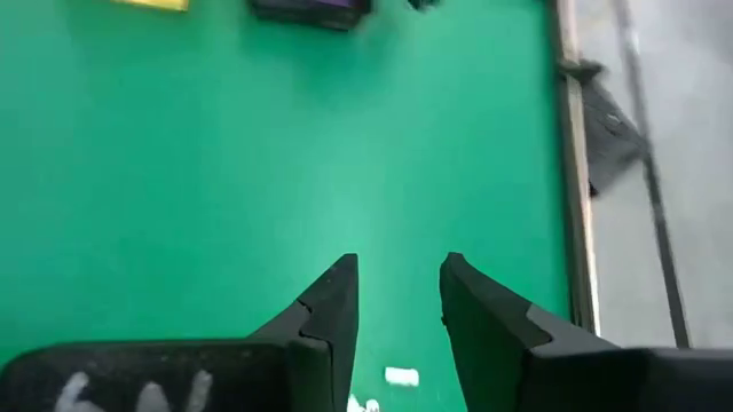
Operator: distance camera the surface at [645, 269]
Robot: 143.4 cm.
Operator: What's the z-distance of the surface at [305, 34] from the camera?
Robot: 49.0 cm.
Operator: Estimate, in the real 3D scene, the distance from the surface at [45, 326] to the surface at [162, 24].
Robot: 34.5 cm.
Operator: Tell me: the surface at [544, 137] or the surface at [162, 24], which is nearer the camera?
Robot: The surface at [162, 24].
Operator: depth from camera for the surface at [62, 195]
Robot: 35.8 cm.
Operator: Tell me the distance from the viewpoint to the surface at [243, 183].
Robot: 41.4 cm.
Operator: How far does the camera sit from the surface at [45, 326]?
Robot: 32.4 cm.
